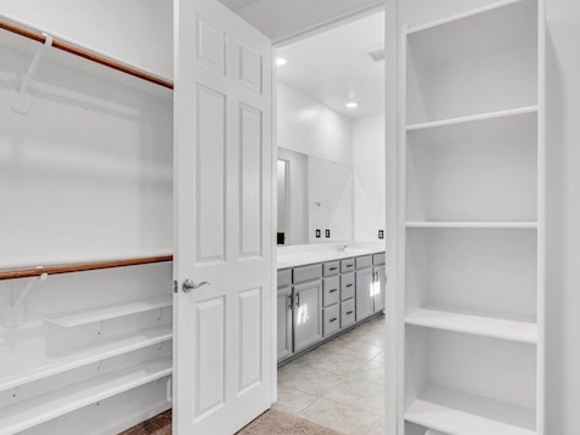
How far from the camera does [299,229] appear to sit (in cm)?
445

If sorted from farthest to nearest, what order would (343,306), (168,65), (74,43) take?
(343,306)
(168,65)
(74,43)

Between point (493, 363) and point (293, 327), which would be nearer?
point (493, 363)

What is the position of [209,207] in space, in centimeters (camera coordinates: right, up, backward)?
(-41, 5, -198)

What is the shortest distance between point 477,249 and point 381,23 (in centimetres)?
195

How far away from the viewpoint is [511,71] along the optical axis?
1838 mm

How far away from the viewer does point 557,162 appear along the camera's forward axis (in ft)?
5.52

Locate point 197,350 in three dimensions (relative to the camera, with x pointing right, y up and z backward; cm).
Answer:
(-46, -66, -189)

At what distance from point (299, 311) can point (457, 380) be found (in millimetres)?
1631

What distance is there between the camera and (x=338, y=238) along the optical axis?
5210 millimetres

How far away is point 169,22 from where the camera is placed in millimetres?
2507

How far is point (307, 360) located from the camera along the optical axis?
3454mm

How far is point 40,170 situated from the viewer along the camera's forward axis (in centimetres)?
183

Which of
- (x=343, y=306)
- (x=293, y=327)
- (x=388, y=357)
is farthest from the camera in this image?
(x=343, y=306)

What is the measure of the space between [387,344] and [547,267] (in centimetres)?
82

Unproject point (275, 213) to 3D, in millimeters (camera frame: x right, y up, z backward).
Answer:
(-97, 25, -2532)

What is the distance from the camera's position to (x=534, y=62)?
1.78m

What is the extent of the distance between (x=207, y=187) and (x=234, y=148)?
0.32 m

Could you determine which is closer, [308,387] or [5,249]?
[5,249]

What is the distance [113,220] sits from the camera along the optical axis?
2.14 metres

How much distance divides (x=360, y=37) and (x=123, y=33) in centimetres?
185

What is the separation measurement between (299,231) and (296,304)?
1280mm

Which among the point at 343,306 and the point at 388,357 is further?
the point at 343,306
